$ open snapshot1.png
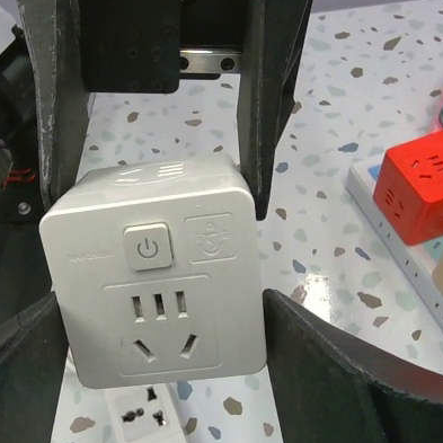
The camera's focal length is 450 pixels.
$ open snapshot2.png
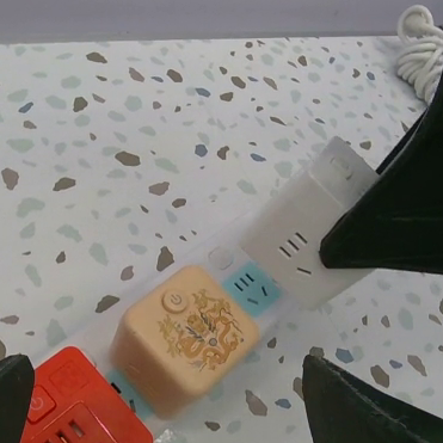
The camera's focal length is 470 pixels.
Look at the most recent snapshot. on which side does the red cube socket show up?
Left
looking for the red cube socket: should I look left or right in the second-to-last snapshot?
Right
